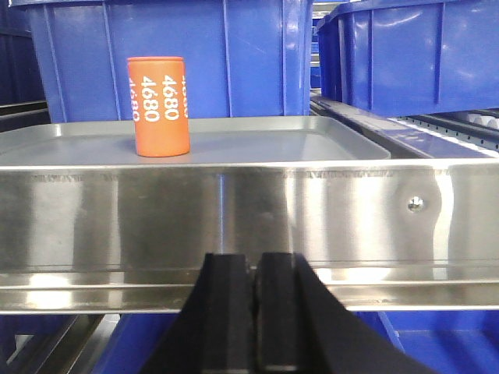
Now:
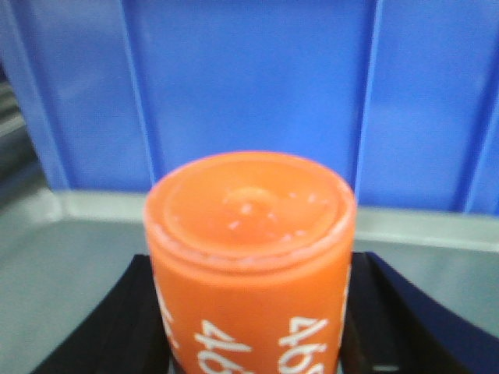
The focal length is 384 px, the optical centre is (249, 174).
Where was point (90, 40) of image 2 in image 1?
[86, 32]
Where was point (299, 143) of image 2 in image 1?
[199, 86]
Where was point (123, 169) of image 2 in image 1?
[100, 108]
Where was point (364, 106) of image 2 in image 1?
[228, 62]
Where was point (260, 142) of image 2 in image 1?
hidden
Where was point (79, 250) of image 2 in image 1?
[77, 141]
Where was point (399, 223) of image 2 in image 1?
[254, 124]
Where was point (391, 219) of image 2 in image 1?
[249, 122]
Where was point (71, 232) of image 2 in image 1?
[70, 139]
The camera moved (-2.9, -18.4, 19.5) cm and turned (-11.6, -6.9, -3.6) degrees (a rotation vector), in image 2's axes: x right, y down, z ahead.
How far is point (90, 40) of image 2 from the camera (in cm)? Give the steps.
In image 1: (86, 32)
Lens distortion: small
With the camera's turn undone = (86, 32) rotated by (11.6, 6.9, 3.6) degrees = (137, -66)
Shift in y = -66 - 40 = -106 px
Pixels from centre = -66 - 174 = -240 px
Depth = (focal length * move down - pixels from centre * move ahead) / shift = (384 * (-18.4) - (-240) * 19.5) / (-106) = (-7065.6 - (-4680)) / (-106) = -2385.6 / (-106) = 22.5 cm
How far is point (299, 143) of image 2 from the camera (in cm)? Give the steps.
In image 1: (199, 86)
Lens distortion: small
With the camera's turn undone = (199, 86) rotated by (11.6, 6.9, 3.6) degrees = (252, -2)
Shift in y = -2 - 143 = -145 px
Pixels from centre = -2 - 174 = -176 px
Depth = (focal length * move down - pixels from centre * move ahead) / shift = (384 * (-18.4) - (-176) * 19.5) / (-145) = (-7065.6 - (-3432)) / (-145) = -3633.6 / (-145) = 25.1 cm
